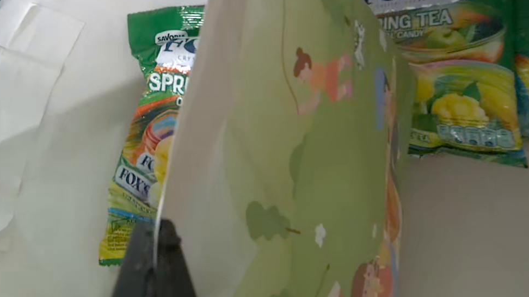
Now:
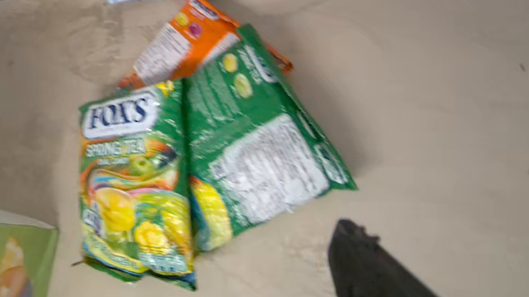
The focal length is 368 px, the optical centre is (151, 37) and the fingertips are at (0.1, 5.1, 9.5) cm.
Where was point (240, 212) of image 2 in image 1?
out of view
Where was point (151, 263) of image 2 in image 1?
[455, 136]
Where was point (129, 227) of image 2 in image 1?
[424, 99]
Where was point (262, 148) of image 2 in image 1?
out of view
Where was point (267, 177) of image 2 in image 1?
out of view
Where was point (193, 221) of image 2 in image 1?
[518, 101]
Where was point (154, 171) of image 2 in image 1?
[467, 43]
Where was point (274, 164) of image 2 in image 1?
out of view
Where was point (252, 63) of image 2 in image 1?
out of view
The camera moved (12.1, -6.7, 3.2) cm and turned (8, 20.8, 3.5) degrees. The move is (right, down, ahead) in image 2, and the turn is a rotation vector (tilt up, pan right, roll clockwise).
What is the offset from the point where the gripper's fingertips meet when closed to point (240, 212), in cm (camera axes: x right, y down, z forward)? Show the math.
Same point in image 1: out of view, so can't triangulate
Depth by eye: about 28.5 cm
Right of the camera: about 6.9 cm
Down from the camera: about 12.7 cm
From the fingertips = (right, down, depth) - fingertips = (6.9, 12.7, 28.5) - (0.1, 5.1, 9.5) = (6.8, 7.6, 19.0) cm
Between the fingers? no
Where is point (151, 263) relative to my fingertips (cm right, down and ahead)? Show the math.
Same point in image 1: (455, 136)
Lens distortion: small
With the camera's turn undone = (455, 136) rotated by (-8, -20.8, -3.5) degrees = (289, 156)
Shift in x = 289 - 151 = 138 px
Pixels from centre = 289 - 151 = 138 px
Depth = (focal length * move right - pixels from centre * move ahead) / shift = (368 * 12.1 - 138 * 3.2) / 138 = (4452.8 - 441.6) / 138 = 4011.2 / 138 = 29.1 cm
Right of the camera: about 0.0 cm
Down from the camera: about 16.7 cm
From the fingertips = (right, down, depth) - fingertips = (0.0, 16.7, 29.1) - (0.1, 5.1, 9.5) = (-0.1, 11.6, 19.6) cm
Between the fingers? no
